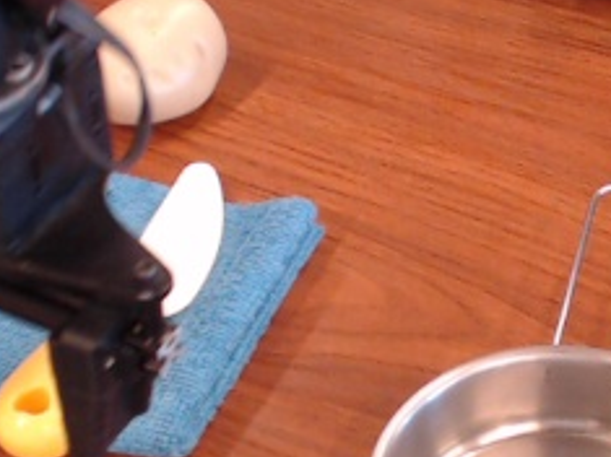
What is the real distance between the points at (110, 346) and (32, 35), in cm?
7.5
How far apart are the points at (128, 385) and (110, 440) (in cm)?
1.7
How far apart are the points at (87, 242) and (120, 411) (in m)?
0.056
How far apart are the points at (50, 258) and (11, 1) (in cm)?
6.3
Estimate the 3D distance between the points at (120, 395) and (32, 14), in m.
0.112
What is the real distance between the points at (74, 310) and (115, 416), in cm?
3.9
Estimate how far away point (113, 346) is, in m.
0.382
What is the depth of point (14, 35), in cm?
35.1
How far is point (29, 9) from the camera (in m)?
0.339
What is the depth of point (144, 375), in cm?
41.4
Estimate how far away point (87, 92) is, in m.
0.382
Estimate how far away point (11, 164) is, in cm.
36.4
